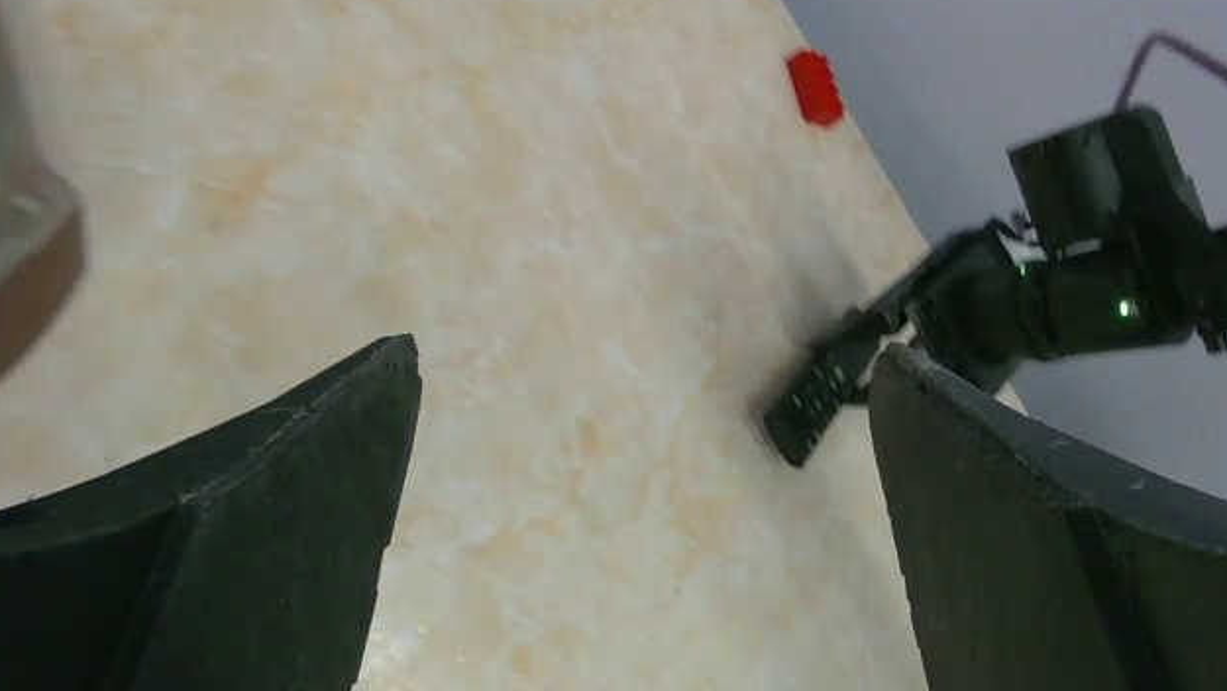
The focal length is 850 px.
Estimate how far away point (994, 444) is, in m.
0.102
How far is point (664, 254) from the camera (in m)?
0.534
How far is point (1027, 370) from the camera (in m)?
0.796
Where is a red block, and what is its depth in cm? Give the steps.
Pixel: (809, 65)
Edge pixels: (804, 49), (827, 126)
Apparent size = sqrt((827 - 804)^2 + (126 - 49)^2) = 80 px
Physical size: about 6.9 cm
Distance = focal length * physical size / apparent size = 850 * 6.9 / 80 = 73.3 cm
